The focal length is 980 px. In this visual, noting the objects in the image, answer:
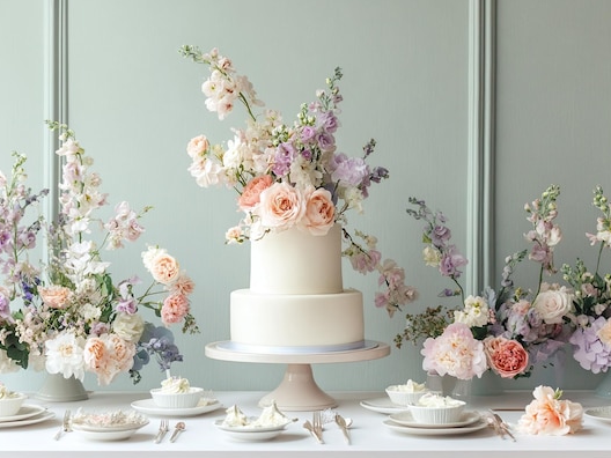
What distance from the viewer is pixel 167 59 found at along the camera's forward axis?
2.66m

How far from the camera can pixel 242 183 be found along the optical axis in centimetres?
226

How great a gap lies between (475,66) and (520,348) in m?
0.81

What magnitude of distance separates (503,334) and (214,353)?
686mm

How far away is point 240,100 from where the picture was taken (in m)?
2.40

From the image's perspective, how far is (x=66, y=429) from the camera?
201cm

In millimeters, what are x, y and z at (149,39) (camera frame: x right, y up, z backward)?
(-424, 515, -2662)

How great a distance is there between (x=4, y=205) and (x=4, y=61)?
0.55 meters

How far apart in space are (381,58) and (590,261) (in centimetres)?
79

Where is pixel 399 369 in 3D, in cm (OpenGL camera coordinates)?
(25, -38, -264)

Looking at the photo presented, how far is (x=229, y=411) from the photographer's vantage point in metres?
2.02

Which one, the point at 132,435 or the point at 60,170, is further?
the point at 60,170

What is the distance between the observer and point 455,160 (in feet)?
8.74

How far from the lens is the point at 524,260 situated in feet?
8.72

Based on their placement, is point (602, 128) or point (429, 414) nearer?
point (429, 414)

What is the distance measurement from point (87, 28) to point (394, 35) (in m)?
0.83

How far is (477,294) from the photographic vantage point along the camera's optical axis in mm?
2648

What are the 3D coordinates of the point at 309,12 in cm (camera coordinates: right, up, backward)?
(1, 59, -267)

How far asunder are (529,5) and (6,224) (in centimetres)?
149

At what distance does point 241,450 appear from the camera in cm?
186

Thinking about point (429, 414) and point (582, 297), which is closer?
point (429, 414)
